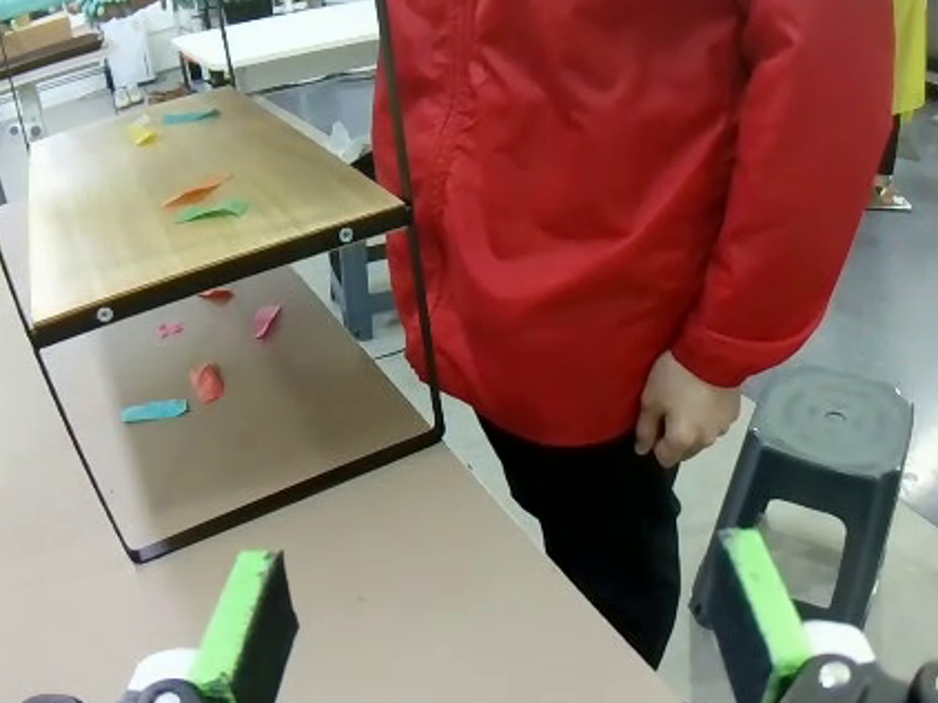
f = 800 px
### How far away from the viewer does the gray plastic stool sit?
44.4 in

